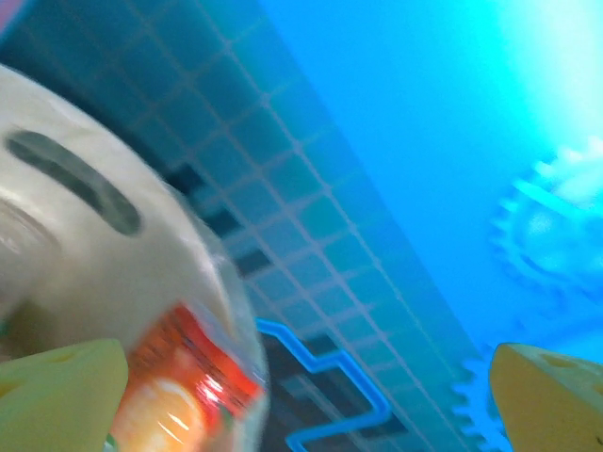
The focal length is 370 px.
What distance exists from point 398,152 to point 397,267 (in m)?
0.097

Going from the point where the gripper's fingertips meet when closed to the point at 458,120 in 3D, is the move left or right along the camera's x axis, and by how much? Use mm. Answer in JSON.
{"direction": "right", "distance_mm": 97}

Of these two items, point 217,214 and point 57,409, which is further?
point 217,214

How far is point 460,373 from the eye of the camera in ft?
1.136

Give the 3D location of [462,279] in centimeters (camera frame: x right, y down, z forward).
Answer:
(12.8, 4.3, 29.0)

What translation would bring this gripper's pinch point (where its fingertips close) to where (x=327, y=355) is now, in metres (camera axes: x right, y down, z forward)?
(0.024, 0.093, 0.264)

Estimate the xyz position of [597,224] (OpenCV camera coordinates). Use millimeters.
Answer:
(205, -1, 251)

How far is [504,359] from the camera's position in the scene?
0.087 metres

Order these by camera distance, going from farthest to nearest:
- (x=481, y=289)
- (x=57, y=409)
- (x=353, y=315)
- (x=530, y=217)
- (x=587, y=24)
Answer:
(x=353, y=315) > (x=481, y=289) > (x=530, y=217) > (x=587, y=24) > (x=57, y=409)

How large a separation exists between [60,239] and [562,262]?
0.364m

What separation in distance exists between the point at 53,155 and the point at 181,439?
173mm

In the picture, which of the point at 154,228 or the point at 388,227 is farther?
the point at 388,227

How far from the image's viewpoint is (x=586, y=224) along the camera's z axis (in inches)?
9.94

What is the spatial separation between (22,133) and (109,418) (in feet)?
0.598

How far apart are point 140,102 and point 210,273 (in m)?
0.127

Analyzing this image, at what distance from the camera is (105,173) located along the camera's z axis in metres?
0.223

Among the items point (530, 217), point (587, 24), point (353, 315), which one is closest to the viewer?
point (587, 24)

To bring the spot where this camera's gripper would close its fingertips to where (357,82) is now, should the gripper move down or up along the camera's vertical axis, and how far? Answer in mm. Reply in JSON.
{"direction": "up", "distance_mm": 122}

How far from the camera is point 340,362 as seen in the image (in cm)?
35.9

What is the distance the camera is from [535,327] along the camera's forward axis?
1.001 feet

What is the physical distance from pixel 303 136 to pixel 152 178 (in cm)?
10.1

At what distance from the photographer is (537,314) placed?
0.298 m

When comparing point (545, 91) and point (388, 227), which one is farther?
point (388, 227)

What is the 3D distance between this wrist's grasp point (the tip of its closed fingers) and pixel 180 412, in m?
0.089

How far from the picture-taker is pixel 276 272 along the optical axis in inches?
12.30

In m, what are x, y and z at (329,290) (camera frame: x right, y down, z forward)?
(0.024, 0.056, 0.314)

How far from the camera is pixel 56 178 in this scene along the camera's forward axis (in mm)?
225
